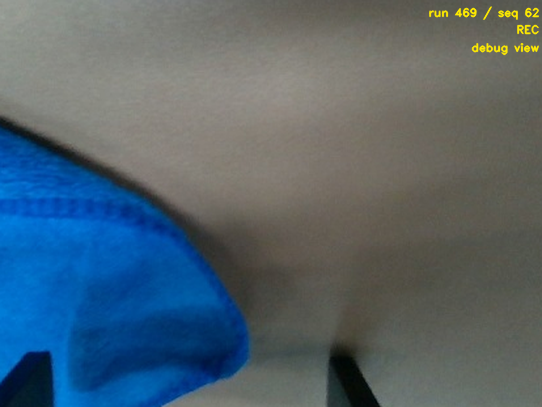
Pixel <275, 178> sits 4.9 inches from the camera.
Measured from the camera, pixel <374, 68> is 4.3 inches away.
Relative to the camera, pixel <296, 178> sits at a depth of 4.9 inches.
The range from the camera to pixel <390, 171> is 4.7 inches.
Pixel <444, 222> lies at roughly 4.9 inches from the camera.
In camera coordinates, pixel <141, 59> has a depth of 4.5 inches.
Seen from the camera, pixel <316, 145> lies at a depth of 4.7 inches.
